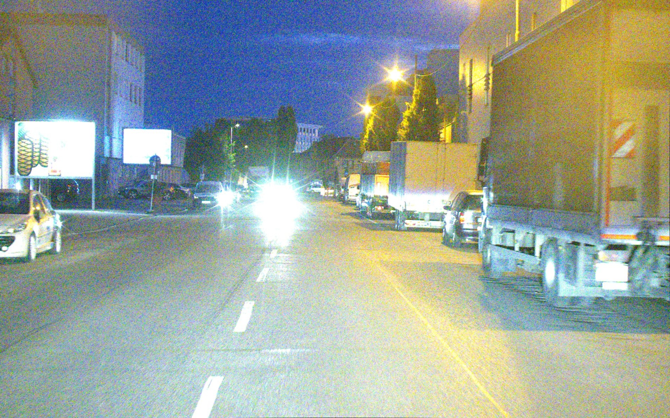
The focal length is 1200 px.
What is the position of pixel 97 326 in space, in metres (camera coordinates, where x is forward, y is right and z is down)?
(12.72, -2.50, 1.29)

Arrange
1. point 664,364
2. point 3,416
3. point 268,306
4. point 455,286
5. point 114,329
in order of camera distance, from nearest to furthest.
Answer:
point 3,416
point 664,364
point 114,329
point 268,306
point 455,286

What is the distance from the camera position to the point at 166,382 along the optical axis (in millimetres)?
9008

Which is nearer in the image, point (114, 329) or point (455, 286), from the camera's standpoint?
point (114, 329)

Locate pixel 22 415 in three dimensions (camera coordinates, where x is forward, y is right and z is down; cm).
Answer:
(768, -199, 135)

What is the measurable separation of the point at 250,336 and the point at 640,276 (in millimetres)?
4796

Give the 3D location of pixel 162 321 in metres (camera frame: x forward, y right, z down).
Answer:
(13.37, -1.90, 1.30)

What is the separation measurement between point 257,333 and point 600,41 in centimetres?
521

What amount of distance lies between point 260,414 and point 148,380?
5.21ft

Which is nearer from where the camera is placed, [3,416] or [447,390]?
[3,416]

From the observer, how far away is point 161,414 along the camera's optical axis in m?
7.82

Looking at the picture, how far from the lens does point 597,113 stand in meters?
14.0

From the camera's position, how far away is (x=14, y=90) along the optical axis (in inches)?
2879

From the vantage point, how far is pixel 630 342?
12.1 m

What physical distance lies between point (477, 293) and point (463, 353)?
6934 mm

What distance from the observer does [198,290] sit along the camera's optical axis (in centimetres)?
1718

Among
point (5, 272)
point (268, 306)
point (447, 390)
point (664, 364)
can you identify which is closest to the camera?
point (447, 390)

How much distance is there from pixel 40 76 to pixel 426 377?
73669mm

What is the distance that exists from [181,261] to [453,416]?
16655mm

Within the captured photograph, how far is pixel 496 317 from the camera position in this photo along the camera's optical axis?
1438 cm

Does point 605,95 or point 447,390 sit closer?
point 447,390

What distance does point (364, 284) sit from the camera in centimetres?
1876

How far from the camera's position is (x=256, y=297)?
16117 mm
